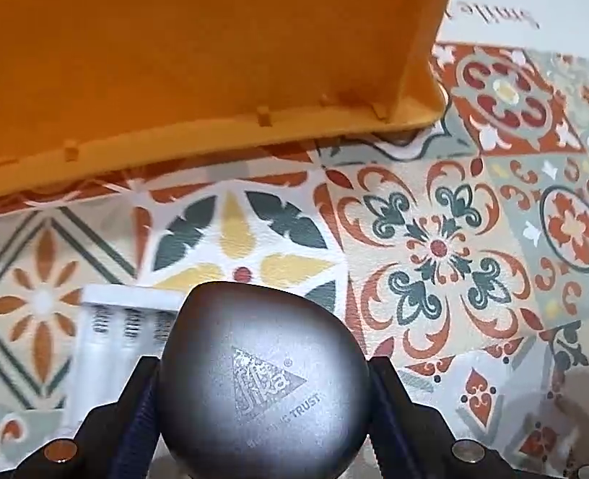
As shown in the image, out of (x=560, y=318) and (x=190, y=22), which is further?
(x=560, y=318)

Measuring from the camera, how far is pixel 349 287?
0.625 ft

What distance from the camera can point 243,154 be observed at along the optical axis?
0.218 metres

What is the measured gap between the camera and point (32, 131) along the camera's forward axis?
0.176 meters

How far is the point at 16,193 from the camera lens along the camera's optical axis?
0.657ft

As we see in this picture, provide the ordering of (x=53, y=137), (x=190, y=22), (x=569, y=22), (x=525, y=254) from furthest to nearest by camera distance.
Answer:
(x=569, y=22) > (x=525, y=254) > (x=53, y=137) > (x=190, y=22)

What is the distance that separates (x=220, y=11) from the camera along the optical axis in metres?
0.145

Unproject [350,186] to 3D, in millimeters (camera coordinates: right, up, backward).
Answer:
(27, 26, -214)

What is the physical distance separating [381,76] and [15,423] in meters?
0.229

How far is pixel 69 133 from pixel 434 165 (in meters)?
0.184

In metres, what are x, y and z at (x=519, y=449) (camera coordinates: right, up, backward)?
(0.101, -0.091, -0.162)

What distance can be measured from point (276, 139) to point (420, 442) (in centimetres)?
15.7

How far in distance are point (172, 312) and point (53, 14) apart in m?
0.119

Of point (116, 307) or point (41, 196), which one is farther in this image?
point (41, 196)

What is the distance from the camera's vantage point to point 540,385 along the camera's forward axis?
0.577ft

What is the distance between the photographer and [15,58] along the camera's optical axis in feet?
0.436

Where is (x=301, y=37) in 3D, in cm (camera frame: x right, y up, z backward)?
(0.4, 8.3, -16.9)

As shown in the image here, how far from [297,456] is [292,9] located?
5.84 inches

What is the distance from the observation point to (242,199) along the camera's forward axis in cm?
20.7

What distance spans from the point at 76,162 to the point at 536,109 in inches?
10.96

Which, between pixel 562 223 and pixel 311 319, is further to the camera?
pixel 562 223

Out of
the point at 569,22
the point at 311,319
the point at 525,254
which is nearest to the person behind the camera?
the point at 311,319

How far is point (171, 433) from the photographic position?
0.094 m
